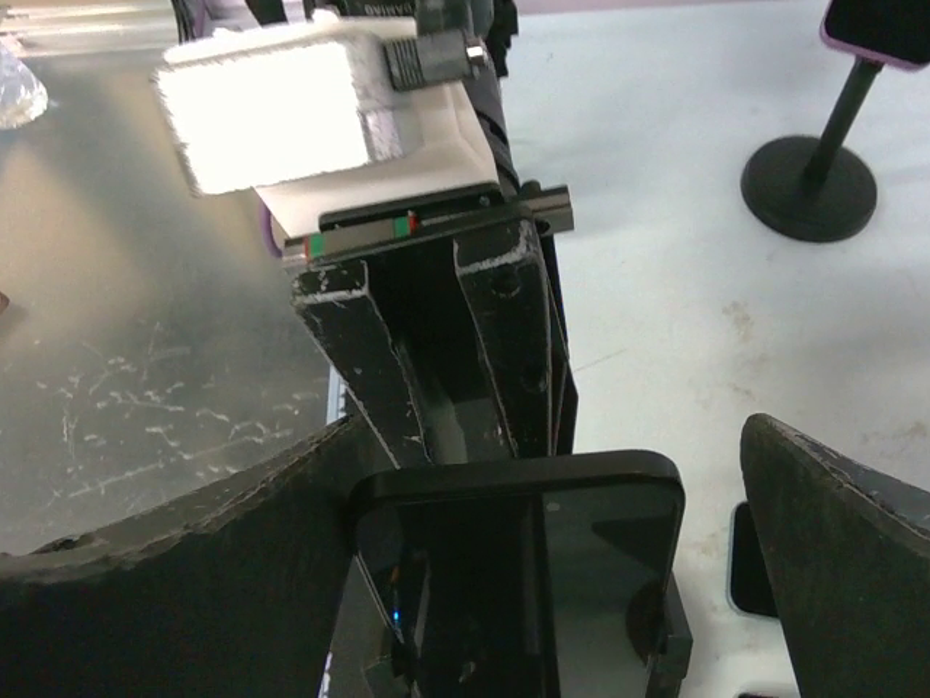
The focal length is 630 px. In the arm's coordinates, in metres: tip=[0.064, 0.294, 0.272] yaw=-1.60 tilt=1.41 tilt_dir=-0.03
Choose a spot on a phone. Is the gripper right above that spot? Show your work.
Phone: at (888, 29)
Going straight down, the gripper lands at: (564, 597)
Error right in the image: about 0.199 m
Error up in the image: about 0.293 m
Image right, in the arm's axes = (cos(yaw), sin(yaw)) = (cos(-1.60), sin(-1.60)) = (-0.029, -1.000)
Image up, in the arm's axes = (-sin(yaw), cos(yaw)) = (1.000, -0.029)
Move = error right * image right + error up * image up = 0.199 * (-0.029, -1.000) + 0.293 * (1.000, -0.029) = (0.287, -0.207) m
New position = tip + move = (0.064, 0.294) + (0.287, -0.207) = (0.351, 0.087) m
Length of the move = sqrt(0.287^2 + (-0.207)^2) = 0.354 m
Lined up (within 0.02 m)? 0.354 >= 0.02, so no
